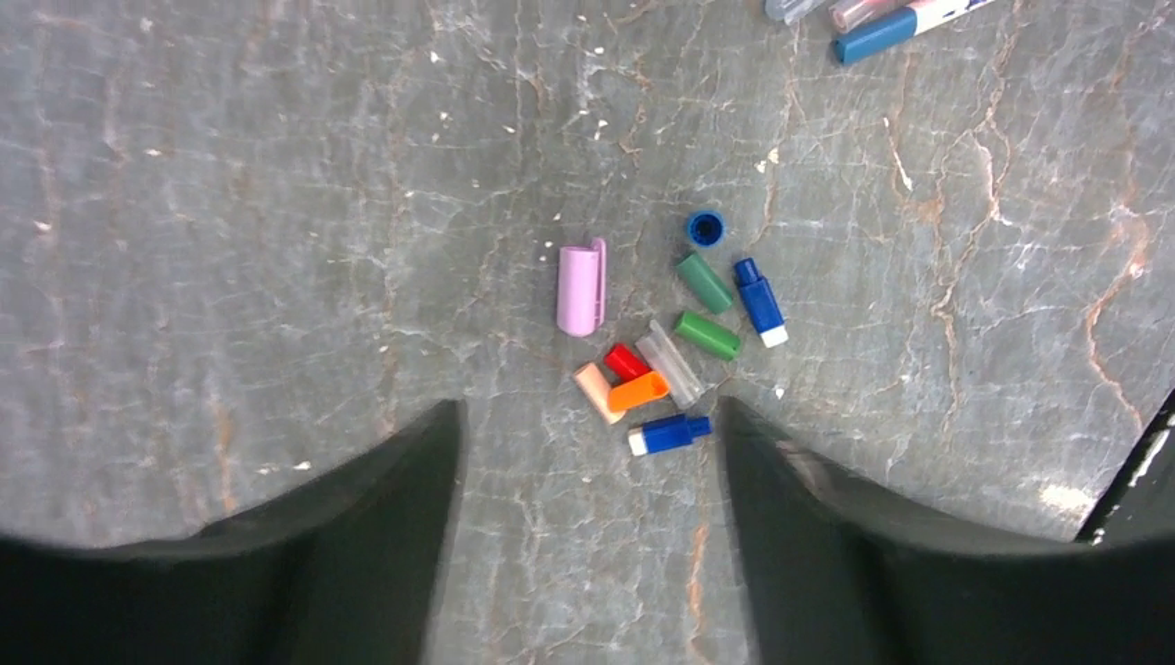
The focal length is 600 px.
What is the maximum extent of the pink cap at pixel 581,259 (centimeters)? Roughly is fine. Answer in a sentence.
It measures roughly 4 cm.

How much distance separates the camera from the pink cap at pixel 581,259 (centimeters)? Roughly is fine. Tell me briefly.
Approximately 27 cm.

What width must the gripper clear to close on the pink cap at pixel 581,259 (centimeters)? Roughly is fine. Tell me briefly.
The pink cap at pixel 581,259: about 2 cm.

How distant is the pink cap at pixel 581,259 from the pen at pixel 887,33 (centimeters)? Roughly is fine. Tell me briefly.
approx 16 cm

